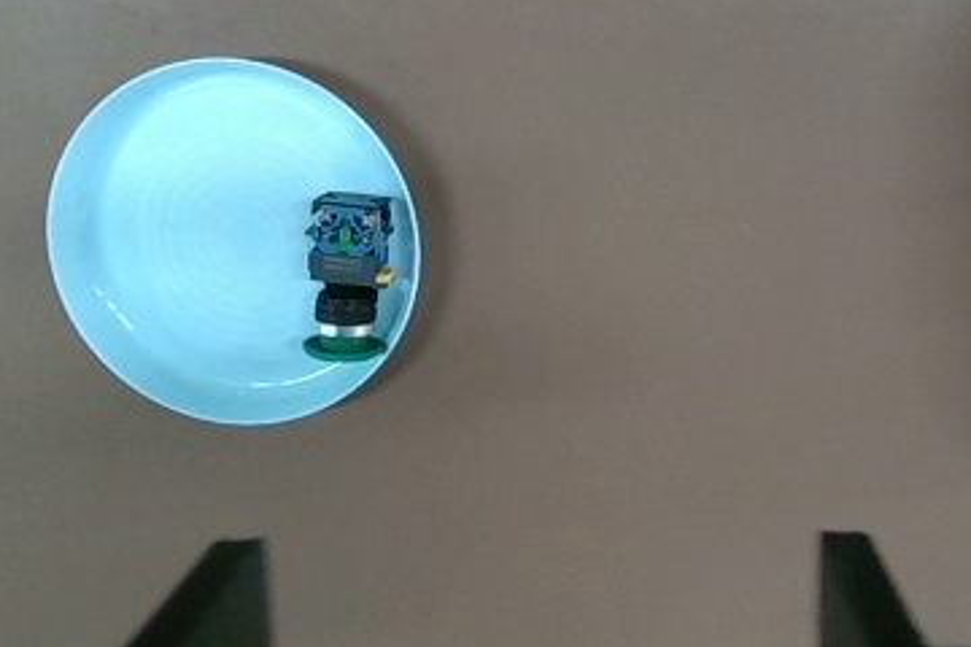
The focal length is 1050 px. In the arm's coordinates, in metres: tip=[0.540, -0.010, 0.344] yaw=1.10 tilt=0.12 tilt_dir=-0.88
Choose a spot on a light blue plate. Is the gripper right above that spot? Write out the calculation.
Light blue plate: pixel (187, 179)
Going straight down, the gripper lands at: (625, 156)
Offset right in the image ≈ -0.220 m
Offset up in the image ≈ -0.010 m
Image right, in the arm's axes = (cos(yaw), sin(yaw)) = (cos(1.10), sin(1.10)) = (0.454, 0.891)
Image up, in the arm's axes = (-sin(yaw), cos(yaw)) = (-0.891, 0.454)
Move = offset right * image right + offset up * image up = -0.220 * (0.454, 0.891) + (-0.010) * (-0.891, 0.454) = (-0.091, -0.201) m
New position = tip + move = (0.540, -0.010) + (-0.091, -0.201) = (0.449, -0.211) m
Length of the move = sqrt((-0.091)^2 + (-0.201)^2) = 0.221 m
Lined up (within 0.02 m)? 0.221 >= 0.02, so no
